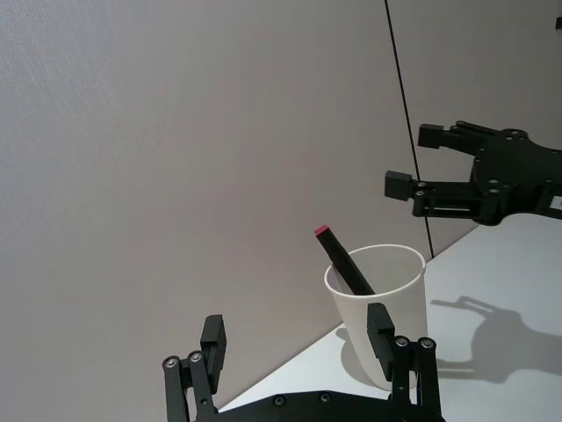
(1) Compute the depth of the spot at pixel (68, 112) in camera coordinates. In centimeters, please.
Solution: About 25.9 cm.
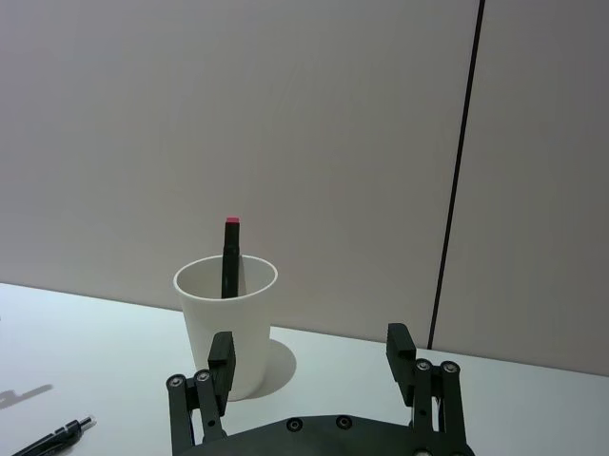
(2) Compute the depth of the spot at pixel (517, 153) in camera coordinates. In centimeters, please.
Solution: About 32.2 cm.
